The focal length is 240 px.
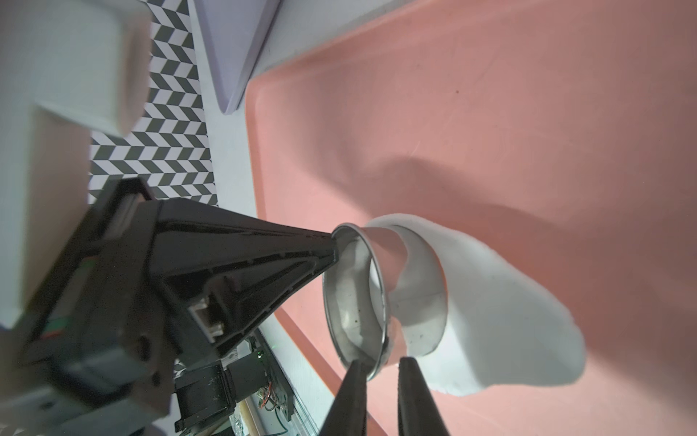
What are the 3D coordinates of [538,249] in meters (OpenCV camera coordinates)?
(0.067, 0.008, 0.091)

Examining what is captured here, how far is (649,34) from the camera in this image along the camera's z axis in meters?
0.064

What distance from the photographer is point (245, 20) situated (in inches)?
9.66

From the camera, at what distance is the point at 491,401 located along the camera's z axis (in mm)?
119

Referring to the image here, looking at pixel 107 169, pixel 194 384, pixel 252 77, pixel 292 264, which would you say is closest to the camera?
pixel 292 264

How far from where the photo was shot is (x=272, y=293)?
5.33 inches

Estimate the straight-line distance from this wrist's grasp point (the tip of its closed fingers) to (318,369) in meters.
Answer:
0.196

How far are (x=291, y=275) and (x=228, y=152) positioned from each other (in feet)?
1.114

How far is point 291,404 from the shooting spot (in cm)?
38.0

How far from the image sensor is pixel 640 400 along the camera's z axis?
8.0 cm

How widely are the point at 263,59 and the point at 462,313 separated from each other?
26.4cm

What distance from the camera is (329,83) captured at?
16.6cm

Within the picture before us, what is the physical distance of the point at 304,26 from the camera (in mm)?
178

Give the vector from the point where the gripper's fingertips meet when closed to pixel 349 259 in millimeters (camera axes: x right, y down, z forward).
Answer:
(-7, -32, 53)

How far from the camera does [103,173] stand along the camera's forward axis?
460 millimetres

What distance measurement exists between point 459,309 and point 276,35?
241mm

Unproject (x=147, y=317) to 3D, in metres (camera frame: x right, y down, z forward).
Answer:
(-0.073, 0.029, 0.084)

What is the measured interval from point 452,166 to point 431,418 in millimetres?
90

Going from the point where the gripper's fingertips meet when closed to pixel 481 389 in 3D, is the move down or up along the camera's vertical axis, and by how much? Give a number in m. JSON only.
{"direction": "down", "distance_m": 0.020}

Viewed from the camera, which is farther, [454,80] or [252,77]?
[252,77]

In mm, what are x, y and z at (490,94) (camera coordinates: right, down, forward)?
(51, -48, 96)

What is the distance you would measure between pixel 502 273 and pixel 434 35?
0.331ft

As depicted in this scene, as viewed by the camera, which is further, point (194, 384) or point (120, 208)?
point (194, 384)

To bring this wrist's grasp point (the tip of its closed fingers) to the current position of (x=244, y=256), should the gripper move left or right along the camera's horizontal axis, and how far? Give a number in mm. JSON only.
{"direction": "left", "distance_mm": 54}

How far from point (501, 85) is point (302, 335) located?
0.956 feet

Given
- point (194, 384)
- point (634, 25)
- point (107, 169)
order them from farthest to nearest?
point (107, 169) → point (194, 384) → point (634, 25)

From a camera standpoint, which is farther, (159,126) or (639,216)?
(159,126)
